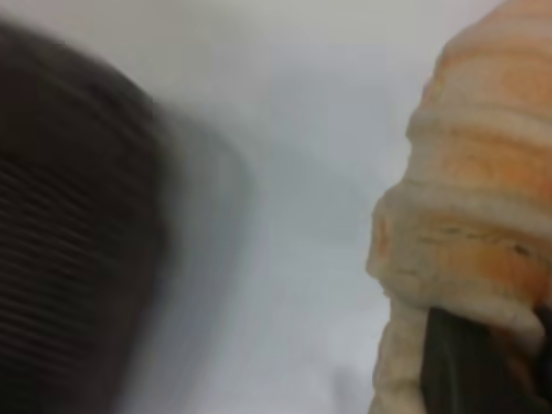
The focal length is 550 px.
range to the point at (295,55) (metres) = 0.284
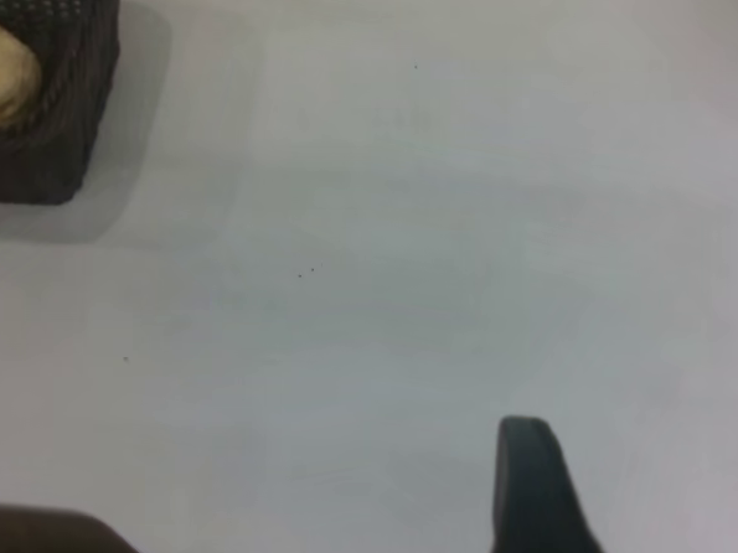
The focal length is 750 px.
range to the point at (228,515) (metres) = 0.408
